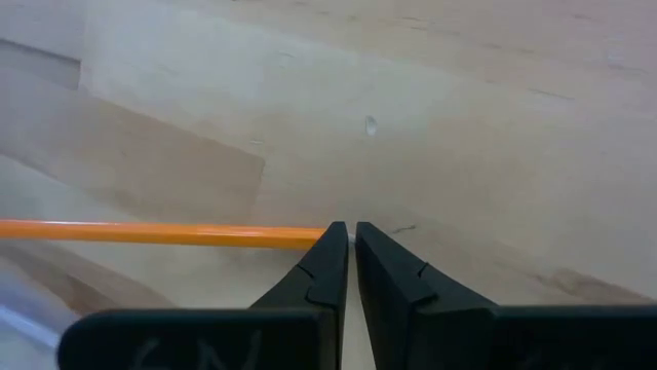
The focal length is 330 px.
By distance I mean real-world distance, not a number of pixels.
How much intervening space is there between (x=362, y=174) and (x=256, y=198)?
4.1 centimetres

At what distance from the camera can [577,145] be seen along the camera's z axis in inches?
3.60

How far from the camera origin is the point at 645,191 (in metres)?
0.088

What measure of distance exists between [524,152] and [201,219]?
0.377 feet

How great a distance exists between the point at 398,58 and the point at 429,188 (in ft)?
0.136

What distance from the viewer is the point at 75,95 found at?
144 mm

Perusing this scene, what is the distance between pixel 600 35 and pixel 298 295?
0.330 feet

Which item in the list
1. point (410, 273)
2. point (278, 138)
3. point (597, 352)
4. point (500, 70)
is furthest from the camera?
point (278, 138)

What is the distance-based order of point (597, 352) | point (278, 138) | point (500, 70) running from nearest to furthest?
point (597, 352), point (500, 70), point (278, 138)

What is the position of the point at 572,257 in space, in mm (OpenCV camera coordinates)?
(71, 21, 95)

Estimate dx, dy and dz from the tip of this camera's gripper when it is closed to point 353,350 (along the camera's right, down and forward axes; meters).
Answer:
(-0.001, 0.041, 0.011)

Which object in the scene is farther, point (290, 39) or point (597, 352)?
point (290, 39)

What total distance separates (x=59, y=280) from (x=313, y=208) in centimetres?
14.0

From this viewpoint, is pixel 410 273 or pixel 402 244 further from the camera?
pixel 402 244

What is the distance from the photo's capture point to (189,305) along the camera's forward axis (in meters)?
0.140

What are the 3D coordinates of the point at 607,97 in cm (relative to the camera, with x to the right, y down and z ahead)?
(7.5, -2.3, 8.8)

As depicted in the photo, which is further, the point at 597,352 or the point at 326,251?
the point at 326,251

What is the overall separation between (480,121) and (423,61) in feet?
0.082

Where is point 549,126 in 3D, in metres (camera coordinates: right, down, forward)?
(0.063, -0.016, 0.093)

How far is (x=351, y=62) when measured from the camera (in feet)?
0.351

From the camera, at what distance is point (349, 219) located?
11.4 centimetres

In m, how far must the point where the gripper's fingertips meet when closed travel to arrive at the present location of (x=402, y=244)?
0.015

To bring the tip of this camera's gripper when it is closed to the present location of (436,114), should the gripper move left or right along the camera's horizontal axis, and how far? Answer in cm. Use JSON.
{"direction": "right", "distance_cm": 2.3}

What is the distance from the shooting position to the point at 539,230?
3.82 inches

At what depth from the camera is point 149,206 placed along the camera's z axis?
0.458ft

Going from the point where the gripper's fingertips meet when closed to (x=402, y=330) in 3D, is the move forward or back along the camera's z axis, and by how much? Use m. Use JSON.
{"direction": "back", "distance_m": 0.042}

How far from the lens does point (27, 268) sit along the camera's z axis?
169 millimetres
